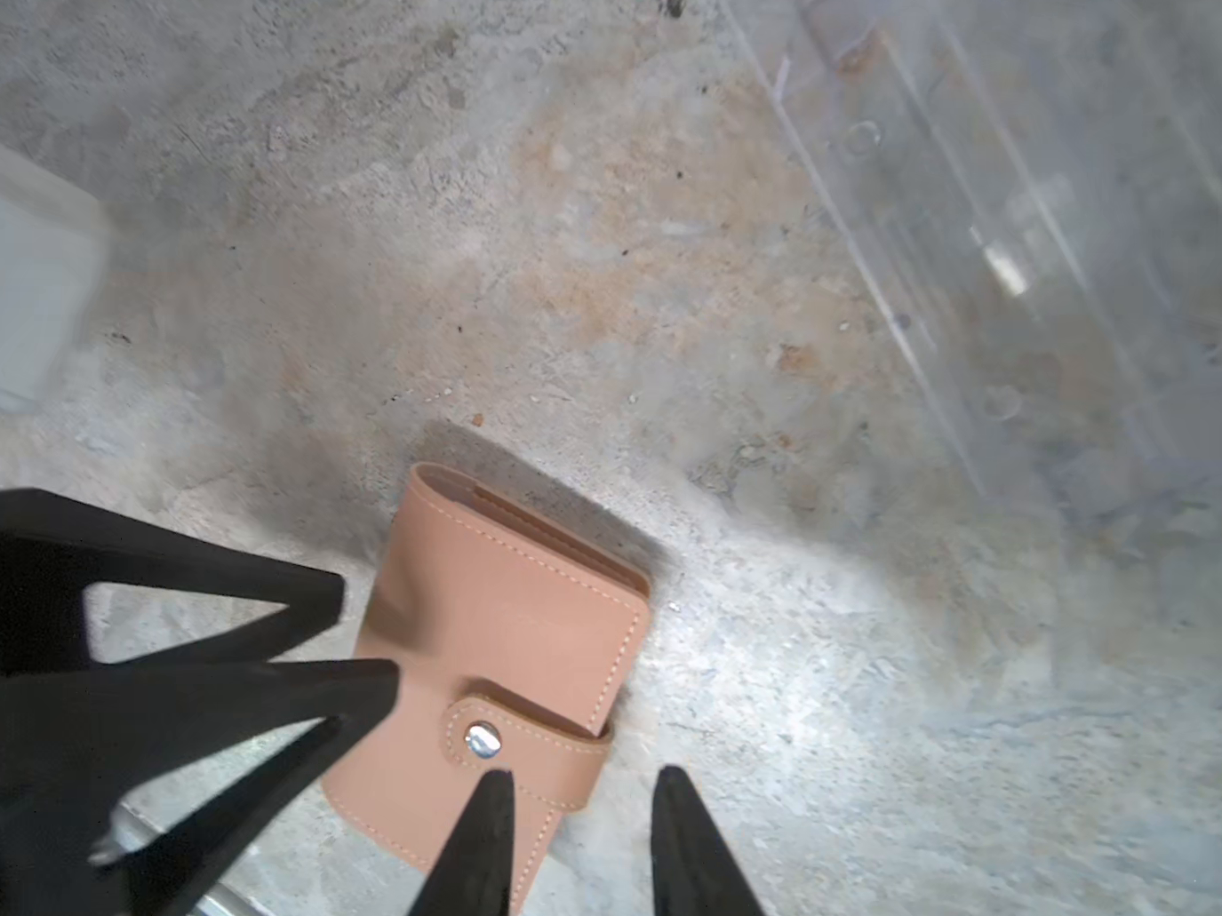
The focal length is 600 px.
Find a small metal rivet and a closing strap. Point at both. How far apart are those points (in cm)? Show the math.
Small metal rivet: at (481, 737), depth ≈ 16.9 cm
Closing strap: at (552, 760), depth ≈ 16.5 cm
Gap across the image ≈ 2.1 cm
Depth gap = 16.9 − 16.5 = 0.4 cm
Straight-line distance = √(gap across the image² + depth gap²) = √(2.1² + 0.4²) = 2.1 cm
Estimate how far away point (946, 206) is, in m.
0.130
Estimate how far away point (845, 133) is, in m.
0.134
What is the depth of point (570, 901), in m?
0.190
